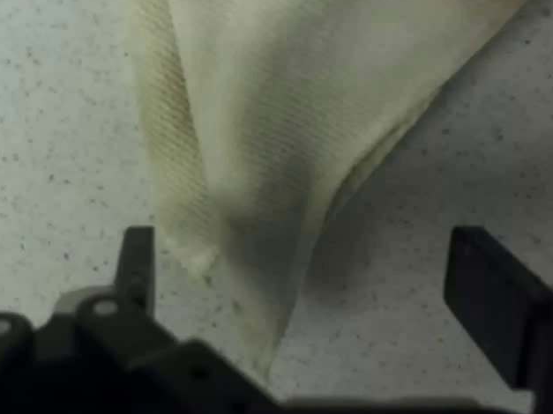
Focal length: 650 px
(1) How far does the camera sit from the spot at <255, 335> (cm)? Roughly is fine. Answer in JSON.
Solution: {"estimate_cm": 19}
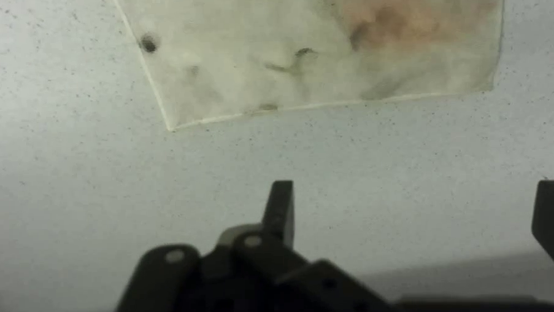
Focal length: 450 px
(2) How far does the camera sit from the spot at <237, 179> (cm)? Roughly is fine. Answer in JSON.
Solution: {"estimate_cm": 48}
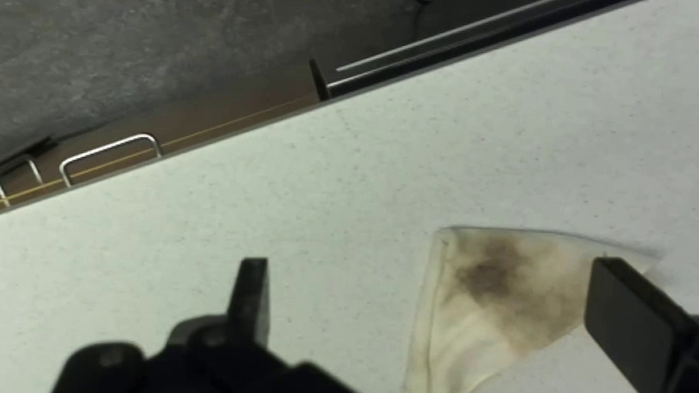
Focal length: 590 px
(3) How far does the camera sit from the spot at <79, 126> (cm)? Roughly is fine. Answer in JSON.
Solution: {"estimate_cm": 139}
